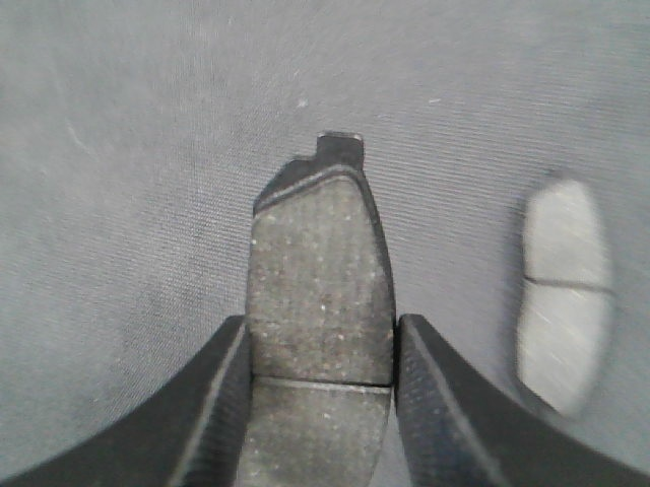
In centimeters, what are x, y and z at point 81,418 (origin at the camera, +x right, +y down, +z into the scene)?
(-12.9, 10.2, 27.0)

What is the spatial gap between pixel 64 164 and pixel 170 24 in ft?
0.34

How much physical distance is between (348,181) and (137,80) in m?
0.23

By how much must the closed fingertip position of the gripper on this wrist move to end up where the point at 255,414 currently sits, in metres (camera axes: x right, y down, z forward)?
(-0.016, 0.014, -0.002)

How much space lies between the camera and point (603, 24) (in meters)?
0.26

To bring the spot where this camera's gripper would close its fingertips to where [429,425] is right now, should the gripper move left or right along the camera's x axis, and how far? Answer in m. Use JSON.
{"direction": "right", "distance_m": 0.019}

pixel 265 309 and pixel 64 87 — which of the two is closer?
pixel 265 309

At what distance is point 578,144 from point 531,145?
21 mm

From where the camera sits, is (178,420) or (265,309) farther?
(265,309)

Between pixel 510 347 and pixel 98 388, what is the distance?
0.21m

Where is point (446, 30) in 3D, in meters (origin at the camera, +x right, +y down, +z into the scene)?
(0.065, -0.105, 0.270)

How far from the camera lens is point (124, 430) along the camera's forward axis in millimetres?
71

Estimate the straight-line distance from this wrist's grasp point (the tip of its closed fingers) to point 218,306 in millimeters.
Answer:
156

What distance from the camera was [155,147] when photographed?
0.952 feet

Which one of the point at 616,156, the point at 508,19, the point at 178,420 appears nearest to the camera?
the point at 178,420

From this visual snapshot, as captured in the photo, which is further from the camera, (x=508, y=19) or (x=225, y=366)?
(x=508, y=19)

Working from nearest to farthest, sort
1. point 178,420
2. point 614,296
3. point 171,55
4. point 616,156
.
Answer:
point 178,420
point 614,296
point 616,156
point 171,55

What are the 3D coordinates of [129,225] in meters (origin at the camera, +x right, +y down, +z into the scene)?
(-0.110, -0.001, 0.285)

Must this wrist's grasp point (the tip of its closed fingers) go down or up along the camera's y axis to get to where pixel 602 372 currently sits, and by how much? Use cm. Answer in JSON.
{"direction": "down", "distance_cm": 3.3}

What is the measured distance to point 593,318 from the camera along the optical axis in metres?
0.22

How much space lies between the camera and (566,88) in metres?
0.25

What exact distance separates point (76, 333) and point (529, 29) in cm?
29.2

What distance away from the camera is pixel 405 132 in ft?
0.86

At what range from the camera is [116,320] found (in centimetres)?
27.6

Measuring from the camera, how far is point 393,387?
0.12 m

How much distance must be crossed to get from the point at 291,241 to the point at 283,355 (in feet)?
0.09

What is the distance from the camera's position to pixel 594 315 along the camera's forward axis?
0.22 meters
